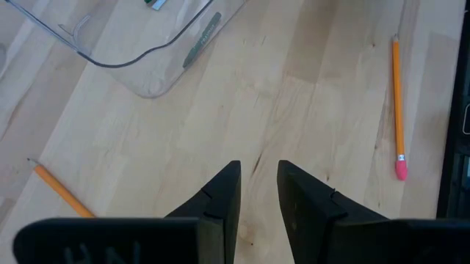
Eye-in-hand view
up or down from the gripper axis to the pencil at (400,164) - Down
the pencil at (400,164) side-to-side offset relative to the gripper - Right: 191 mm
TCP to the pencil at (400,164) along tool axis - 165 mm
